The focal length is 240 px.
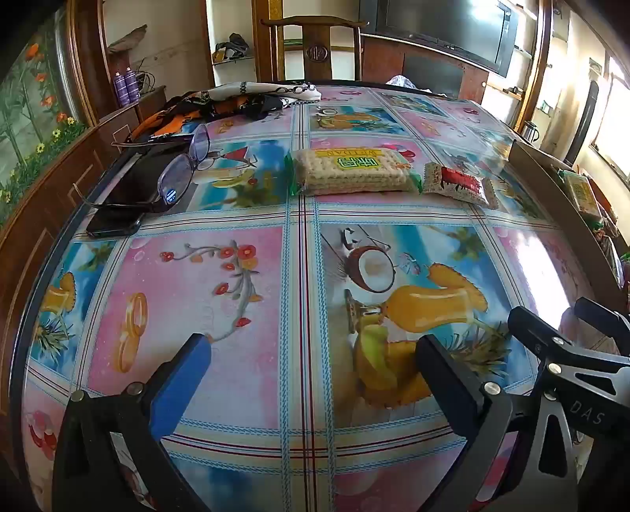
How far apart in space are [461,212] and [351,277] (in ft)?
0.40

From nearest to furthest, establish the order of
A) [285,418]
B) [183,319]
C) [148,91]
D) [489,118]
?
[285,418] < [183,319] < [489,118] < [148,91]

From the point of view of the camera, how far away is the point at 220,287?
5.29 inches

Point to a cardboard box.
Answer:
(551, 185)

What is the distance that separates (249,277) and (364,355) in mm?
78

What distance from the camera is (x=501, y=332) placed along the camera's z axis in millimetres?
113

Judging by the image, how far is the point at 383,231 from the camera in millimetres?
161

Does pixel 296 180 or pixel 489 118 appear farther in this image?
pixel 489 118

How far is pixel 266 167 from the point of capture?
8.29 inches

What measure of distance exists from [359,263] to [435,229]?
0.232ft

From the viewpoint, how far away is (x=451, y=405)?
67mm

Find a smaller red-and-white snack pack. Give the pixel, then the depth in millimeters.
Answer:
(459, 184), 171 millimeters

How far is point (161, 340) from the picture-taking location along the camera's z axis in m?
0.11

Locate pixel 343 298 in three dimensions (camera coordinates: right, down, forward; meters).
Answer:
(0.016, 0.018, 0.131)

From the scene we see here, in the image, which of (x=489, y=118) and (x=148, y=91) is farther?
(x=148, y=91)

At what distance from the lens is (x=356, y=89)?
43.4cm

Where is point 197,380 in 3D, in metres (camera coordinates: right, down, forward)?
(-0.052, 0.051, 0.090)

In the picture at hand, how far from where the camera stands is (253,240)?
0.511 feet

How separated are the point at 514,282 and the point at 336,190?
6.14 inches

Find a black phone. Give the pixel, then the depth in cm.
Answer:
[118,213], 16.3 cm

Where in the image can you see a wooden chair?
[315, 43]
